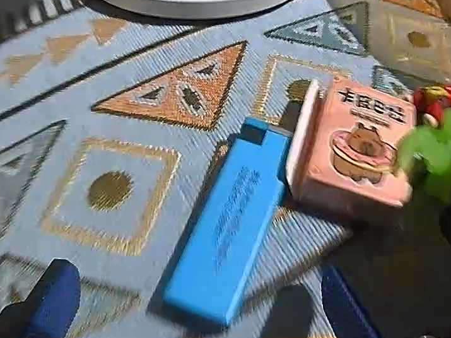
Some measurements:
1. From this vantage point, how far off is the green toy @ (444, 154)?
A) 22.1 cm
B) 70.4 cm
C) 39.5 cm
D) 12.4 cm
D
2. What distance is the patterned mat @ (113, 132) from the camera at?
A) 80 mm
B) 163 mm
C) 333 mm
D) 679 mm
B
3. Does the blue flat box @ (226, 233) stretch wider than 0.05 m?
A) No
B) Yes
A
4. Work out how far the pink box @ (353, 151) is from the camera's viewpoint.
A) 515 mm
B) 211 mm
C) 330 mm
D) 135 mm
D
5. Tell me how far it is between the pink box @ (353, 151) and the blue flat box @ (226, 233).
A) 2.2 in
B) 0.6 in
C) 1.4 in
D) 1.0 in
A
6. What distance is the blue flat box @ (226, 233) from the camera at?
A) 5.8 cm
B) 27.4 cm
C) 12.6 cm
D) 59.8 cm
C
